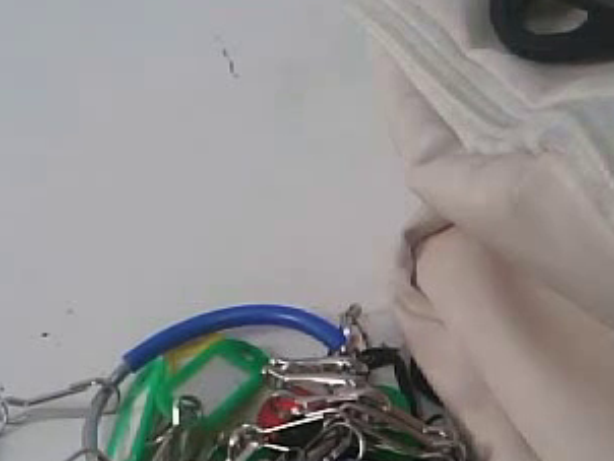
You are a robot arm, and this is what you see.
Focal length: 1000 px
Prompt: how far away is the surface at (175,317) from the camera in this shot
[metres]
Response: 0.347

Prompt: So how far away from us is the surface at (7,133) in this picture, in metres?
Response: 0.451

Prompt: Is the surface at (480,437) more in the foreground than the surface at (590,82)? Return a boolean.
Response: false

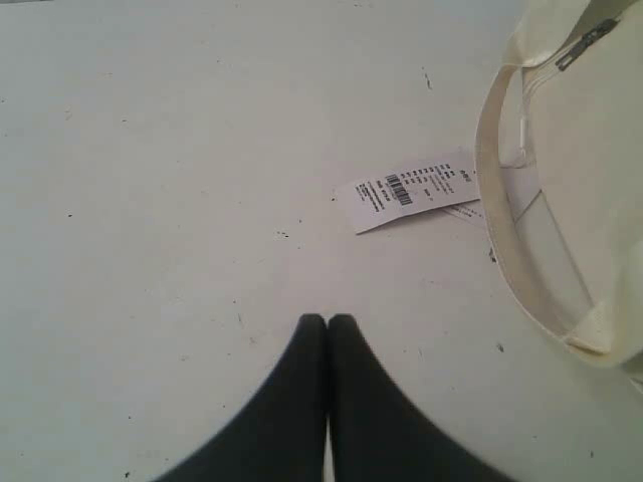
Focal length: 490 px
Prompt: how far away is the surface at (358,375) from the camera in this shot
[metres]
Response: 0.088

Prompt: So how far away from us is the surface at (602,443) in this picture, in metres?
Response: 0.220

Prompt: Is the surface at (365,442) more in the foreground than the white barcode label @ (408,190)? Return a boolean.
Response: true

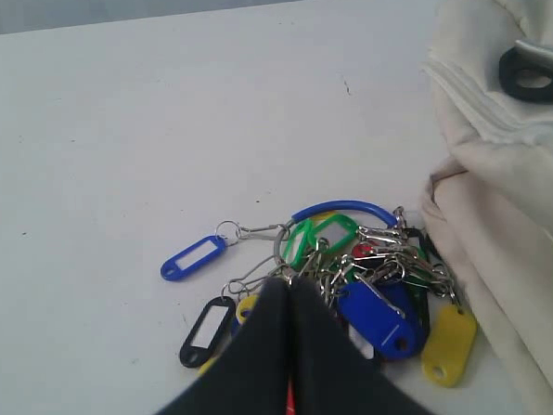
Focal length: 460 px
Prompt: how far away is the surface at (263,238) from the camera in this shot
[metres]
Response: 0.326

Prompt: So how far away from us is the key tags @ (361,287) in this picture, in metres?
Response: 0.261

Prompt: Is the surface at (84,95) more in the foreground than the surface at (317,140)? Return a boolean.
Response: false

